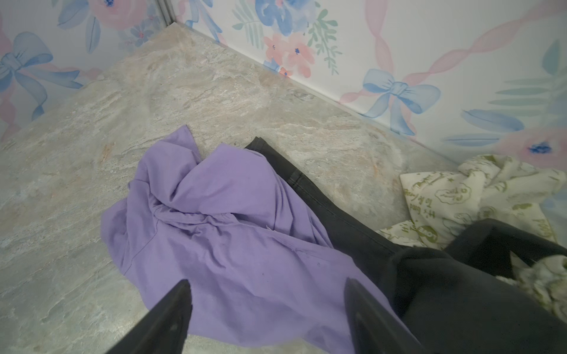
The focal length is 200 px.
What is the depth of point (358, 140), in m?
0.446
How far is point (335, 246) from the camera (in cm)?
31.4
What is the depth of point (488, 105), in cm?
34.9
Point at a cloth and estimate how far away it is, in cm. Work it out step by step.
Position in the image: (211, 223)
Edge pixels: (140, 159), (298, 336)
Apparent size = sqrt((298 - 140)**2 + (336 - 159)**2) = 237 px
Actual size ~ 36.9 cm
Depth = focal length * actual size / apparent size = 200 * 36.9 / 237 = 31.1 cm
